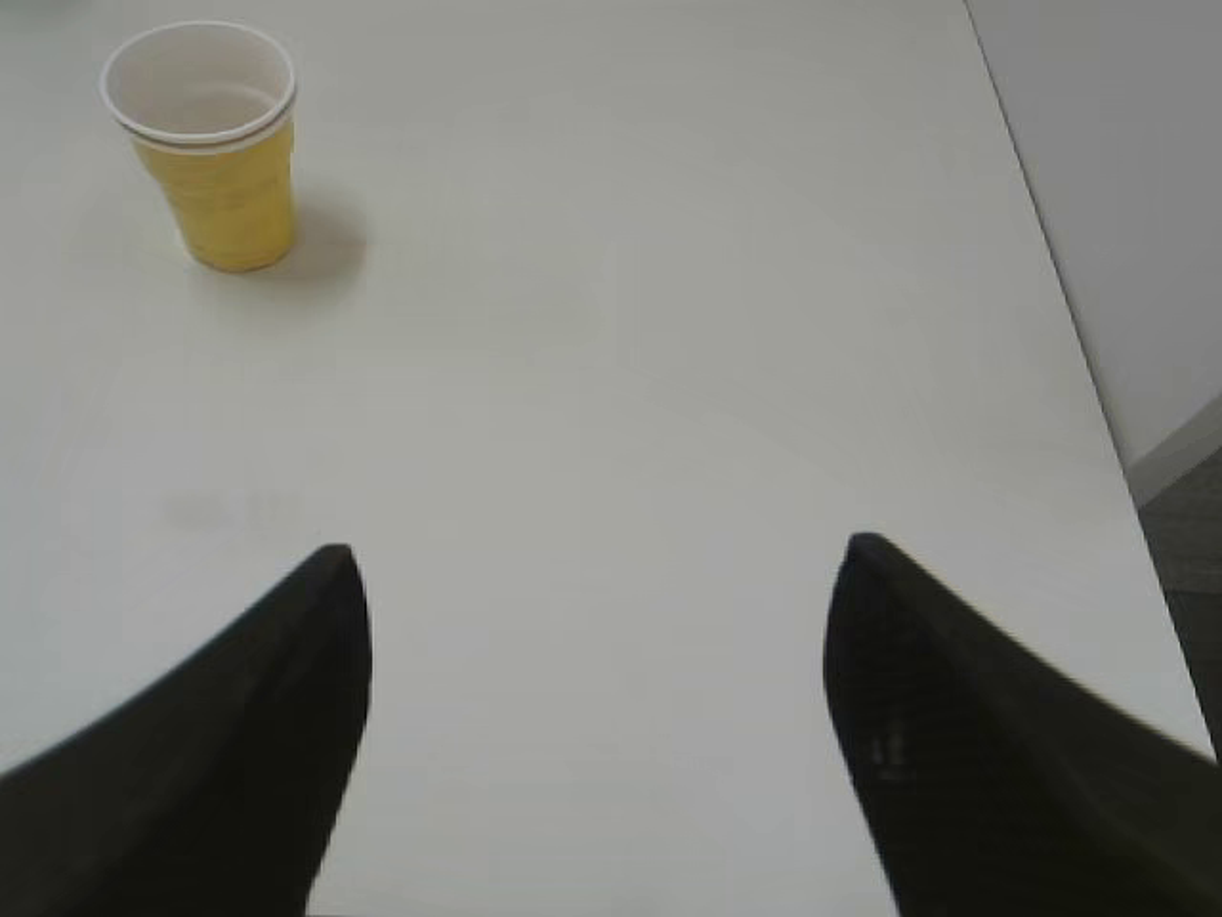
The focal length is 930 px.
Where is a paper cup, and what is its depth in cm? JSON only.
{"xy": [203, 144], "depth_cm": 34.6}
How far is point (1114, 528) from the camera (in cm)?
42.0
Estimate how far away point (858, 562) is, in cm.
11.2
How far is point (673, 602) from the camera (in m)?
0.37
